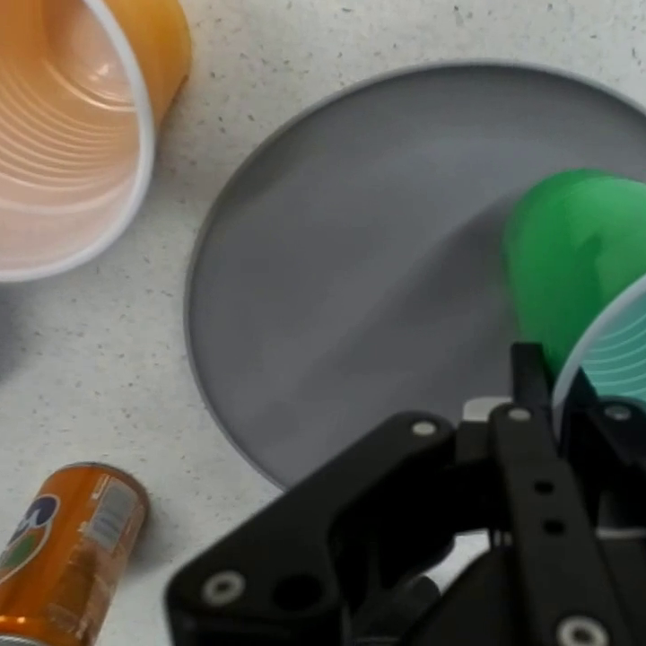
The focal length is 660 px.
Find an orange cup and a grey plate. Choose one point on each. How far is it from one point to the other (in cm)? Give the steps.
Orange cup: pixel (7, 92), depth ≈ 22.7 cm
Grey plate: pixel (351, 328), depth ≈ 32.5 cm
Gap in the image plane ≈ 13.7 cm
Depth gap = 32.5 - 22.7 = 9.8 cm
Total distance = sqrt(gap in the image plane^2 + depth gap^2) = sqrt(13.7^2 + 9.8^2) = 16.8 cm
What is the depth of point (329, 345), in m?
0.329
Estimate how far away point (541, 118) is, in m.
0.275
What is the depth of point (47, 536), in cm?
31.8
